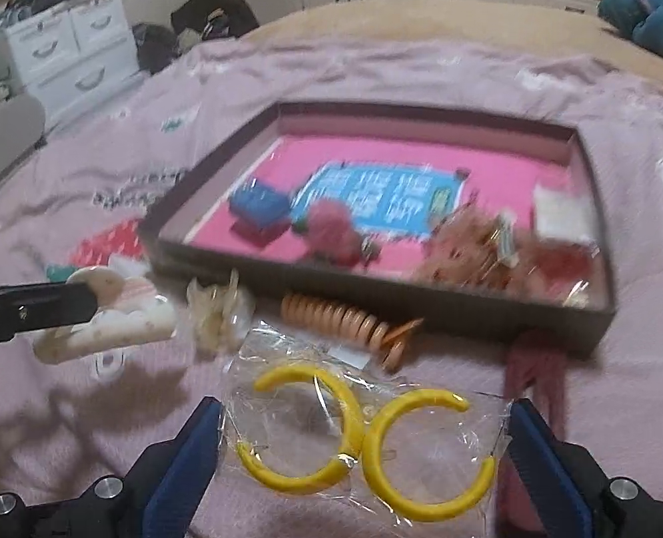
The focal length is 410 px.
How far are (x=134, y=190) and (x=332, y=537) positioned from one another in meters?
0.379

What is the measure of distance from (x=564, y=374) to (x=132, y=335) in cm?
21.0

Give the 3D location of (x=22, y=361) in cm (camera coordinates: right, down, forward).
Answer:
(-23.3, 6.3, 23.5)

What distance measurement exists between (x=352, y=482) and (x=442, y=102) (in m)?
0.425

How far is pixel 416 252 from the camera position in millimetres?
264

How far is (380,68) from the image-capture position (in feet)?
1.697

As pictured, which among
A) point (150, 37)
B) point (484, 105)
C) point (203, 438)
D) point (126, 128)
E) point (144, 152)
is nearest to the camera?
point (203, 438)

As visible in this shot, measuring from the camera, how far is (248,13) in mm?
2025

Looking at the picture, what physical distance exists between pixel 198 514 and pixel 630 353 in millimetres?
236

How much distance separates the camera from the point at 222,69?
2.154 ft

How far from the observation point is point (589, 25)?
98.8cm

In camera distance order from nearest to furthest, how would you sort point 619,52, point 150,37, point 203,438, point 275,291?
point 203,438
point 275,291
point 619,52
point 150,37

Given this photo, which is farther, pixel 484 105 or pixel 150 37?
pixel 150 37

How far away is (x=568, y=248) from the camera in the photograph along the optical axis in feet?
0.716

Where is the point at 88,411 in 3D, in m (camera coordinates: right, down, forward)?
(-0.146, 0.080, 0.200)

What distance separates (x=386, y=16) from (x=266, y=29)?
353 millimetres

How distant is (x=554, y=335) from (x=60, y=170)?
59.9 cm

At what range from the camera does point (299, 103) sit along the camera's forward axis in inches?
15.93

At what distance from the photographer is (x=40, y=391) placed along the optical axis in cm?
21.4

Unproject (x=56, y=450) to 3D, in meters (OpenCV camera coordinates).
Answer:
(-0.165, 0.102, 0.183)

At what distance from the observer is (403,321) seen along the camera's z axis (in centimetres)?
21.3

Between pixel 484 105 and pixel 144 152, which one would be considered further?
pixel 144 152

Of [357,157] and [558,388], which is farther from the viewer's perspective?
[357,157]
